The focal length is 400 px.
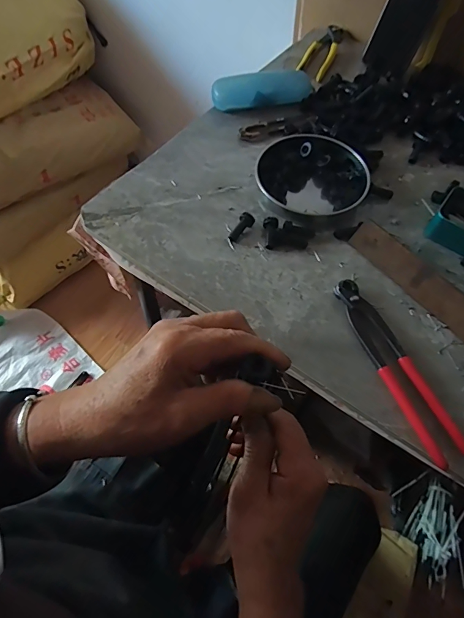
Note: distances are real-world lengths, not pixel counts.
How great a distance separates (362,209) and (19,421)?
462mm

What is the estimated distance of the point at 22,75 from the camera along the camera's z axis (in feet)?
3.187

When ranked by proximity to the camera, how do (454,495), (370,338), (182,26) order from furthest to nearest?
1. (182,26)
2. (454,495)
3. (370,338)

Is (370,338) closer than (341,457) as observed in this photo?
Yes

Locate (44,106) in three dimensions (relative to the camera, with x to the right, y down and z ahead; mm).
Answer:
(-509, -549, 1078)

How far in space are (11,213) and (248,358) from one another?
108.0cm

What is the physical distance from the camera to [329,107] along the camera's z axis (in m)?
0.611

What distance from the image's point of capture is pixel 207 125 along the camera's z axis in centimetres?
58.7

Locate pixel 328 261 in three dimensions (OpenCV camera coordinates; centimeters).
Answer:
(11.3, -5.6, 46.6)

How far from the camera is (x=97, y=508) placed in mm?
458

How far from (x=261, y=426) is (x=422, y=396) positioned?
0.185m

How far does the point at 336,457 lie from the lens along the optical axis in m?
1.118

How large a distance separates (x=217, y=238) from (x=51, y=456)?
12.07 inches

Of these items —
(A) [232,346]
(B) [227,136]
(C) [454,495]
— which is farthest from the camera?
(C) [454,495]

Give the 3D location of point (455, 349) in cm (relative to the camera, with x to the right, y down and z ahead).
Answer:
(23.4, 4.3, 41.7)

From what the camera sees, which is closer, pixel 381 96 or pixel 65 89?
pixel 381 96

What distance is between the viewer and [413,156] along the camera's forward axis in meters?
0.570

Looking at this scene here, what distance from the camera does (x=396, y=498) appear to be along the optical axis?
104.8cm

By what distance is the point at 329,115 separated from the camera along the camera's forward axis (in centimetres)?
60.1

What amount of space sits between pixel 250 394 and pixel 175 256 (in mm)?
258

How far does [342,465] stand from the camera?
3.657 ft

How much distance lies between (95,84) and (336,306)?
117.7cm

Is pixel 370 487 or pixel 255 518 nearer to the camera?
pixel 255 518
